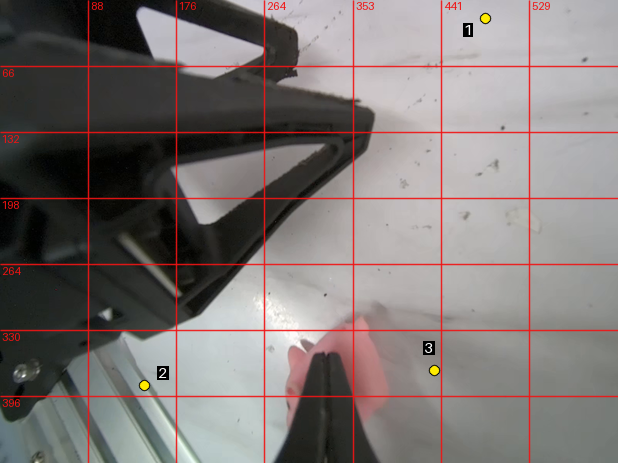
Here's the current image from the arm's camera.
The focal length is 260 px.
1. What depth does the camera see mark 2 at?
158 mm
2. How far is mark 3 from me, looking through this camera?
108 mm
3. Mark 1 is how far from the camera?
119 mm
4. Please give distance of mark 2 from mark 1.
259 mm
